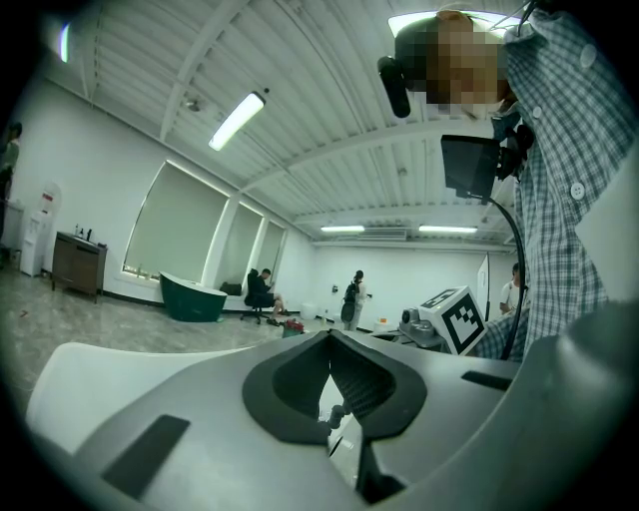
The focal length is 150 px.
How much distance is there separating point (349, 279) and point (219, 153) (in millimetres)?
4721

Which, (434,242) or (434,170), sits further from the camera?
(434,242)

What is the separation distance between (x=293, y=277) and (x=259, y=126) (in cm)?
409.9

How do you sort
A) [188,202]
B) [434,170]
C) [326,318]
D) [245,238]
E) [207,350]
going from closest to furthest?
[207,350]
[434,170]
[188,202]
[245,238]
[326,318]

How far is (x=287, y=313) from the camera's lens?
385.0 cm

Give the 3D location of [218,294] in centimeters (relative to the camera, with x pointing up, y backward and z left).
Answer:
(-74.0, -240.1, 194.7)

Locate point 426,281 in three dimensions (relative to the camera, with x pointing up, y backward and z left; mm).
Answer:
(-754, -3689, -2871)

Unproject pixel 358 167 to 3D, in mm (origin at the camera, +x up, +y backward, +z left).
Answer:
(1502, -2322, -600)

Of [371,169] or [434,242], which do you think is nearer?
[371,169]

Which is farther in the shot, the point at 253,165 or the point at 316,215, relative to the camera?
the point at 316,215

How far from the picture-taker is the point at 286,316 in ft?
13.131

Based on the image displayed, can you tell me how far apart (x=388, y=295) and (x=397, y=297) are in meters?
0.263

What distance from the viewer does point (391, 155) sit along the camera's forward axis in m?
1.911

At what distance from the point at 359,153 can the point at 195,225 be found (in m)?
3.507

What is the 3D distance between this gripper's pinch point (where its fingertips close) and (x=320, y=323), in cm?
476.9

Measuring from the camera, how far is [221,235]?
3096mm

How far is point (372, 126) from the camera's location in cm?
151.9

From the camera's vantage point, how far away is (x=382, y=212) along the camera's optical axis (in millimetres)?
3236

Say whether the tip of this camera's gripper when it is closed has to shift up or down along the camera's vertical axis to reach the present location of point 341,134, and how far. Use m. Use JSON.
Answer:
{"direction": "up", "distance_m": 1.717}

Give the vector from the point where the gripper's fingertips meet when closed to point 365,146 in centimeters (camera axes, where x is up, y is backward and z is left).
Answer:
(143.2, -151.6, -52.5)

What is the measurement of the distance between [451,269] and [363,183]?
338.4 centimetres

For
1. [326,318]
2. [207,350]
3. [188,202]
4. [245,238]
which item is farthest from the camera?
[326,318]

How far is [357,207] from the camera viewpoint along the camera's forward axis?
3543mm

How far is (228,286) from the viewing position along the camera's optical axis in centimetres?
320.5

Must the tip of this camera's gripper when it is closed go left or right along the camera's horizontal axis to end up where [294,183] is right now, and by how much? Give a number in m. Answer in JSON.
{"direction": "left", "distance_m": 0.638}

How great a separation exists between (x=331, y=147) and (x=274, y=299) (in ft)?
10.661

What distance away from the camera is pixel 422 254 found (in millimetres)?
3907
